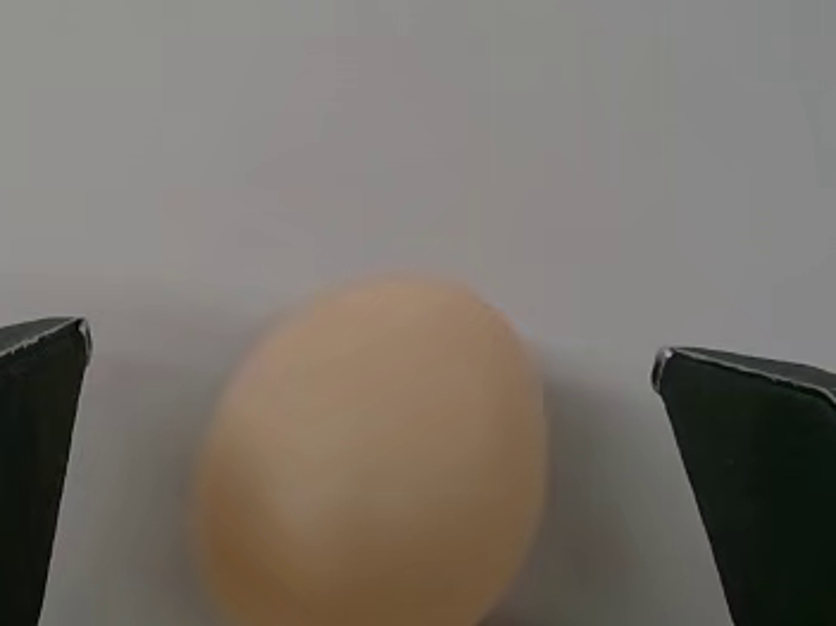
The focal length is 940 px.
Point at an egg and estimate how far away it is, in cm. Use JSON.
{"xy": [370, 481], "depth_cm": 10.0}
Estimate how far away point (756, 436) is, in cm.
8.2
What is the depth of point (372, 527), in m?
0.10
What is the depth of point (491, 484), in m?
0.10
